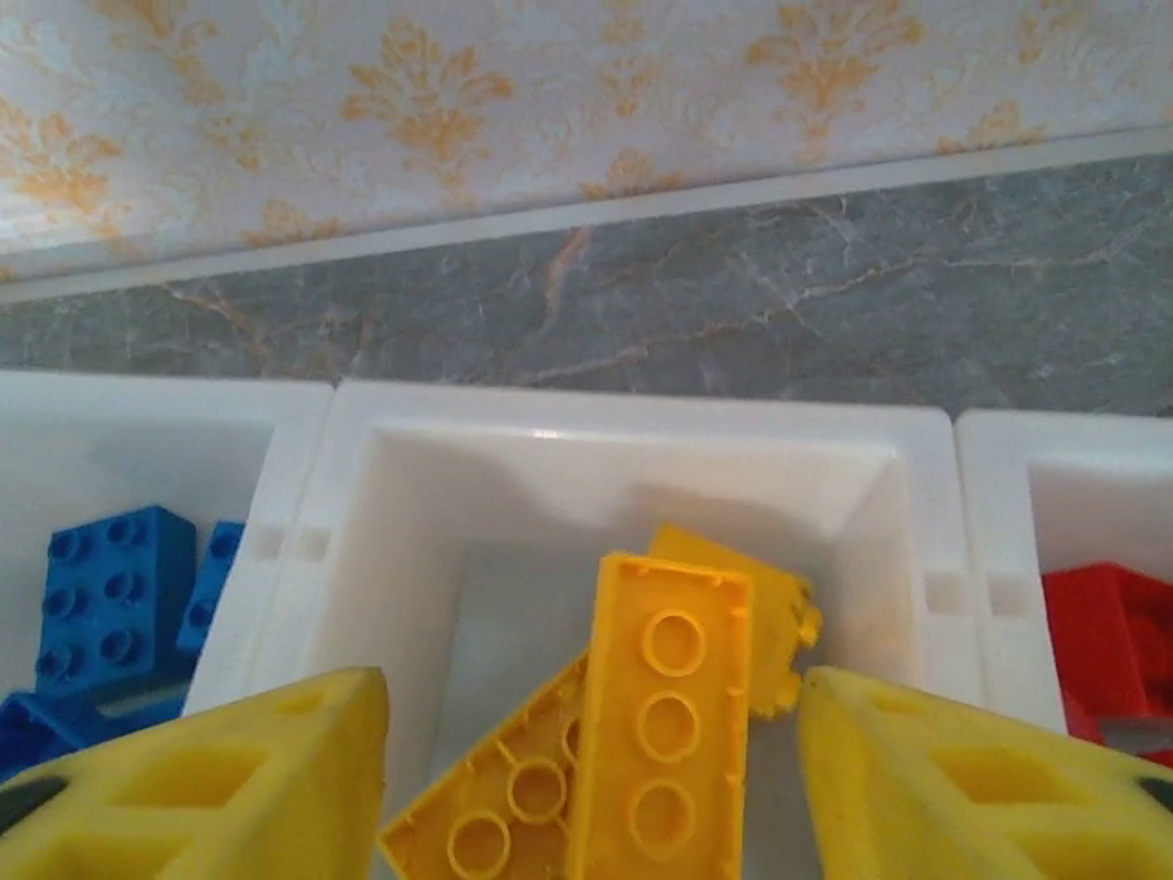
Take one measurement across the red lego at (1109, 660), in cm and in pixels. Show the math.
Actual size ≈ 3.2 cm
Edges: (1107, 563), (1111, 715)
Apparent size = √((1111 - 1107)² + (715 - 563)²) = 152 px
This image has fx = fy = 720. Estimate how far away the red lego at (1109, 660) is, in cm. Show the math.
Depth = focal length × actual size / apparent size = 720 × 3.2 / 152 = 15.2 cm
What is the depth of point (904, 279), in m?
0.241
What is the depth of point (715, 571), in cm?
15.2
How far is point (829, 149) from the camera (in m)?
0.280
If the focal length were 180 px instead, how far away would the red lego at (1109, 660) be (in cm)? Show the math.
Depth = focal length × actual size / apparent size = 180 × 3.2 / 152 = 3.8 cm
